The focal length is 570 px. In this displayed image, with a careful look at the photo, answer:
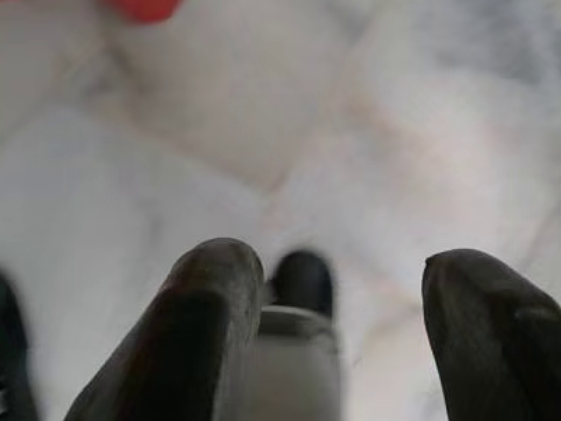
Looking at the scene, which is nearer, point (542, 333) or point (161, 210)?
point (542, 333)

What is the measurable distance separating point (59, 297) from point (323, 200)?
0.309 m

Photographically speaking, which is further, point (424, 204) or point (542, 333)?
point (424, 204)

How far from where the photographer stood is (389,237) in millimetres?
616

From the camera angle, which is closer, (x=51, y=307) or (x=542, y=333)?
(x=542, y=333)

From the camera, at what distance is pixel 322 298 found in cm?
59.1

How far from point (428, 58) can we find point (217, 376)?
0.607 metres

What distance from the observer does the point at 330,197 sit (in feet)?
2.024

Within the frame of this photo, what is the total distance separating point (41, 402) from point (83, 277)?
0.487 feet

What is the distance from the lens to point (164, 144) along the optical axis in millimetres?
619

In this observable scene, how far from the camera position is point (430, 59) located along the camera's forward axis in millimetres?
615

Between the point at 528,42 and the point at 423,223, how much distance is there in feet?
0.761

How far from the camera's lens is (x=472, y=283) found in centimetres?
7.9

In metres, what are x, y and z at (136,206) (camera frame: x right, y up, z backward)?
(-0.156, 0.004, -0.622)

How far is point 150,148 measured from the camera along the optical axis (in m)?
0.620

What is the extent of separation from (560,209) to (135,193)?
47.3cm

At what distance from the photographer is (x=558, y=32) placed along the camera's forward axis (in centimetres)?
61.0

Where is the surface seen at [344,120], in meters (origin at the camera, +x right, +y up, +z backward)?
(0.070, 0.097, -0.616)

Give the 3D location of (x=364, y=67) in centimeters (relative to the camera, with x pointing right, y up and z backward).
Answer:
(9.2, 15.6, -61.6)

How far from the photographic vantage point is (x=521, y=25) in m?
0.611

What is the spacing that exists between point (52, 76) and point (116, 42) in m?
0.079
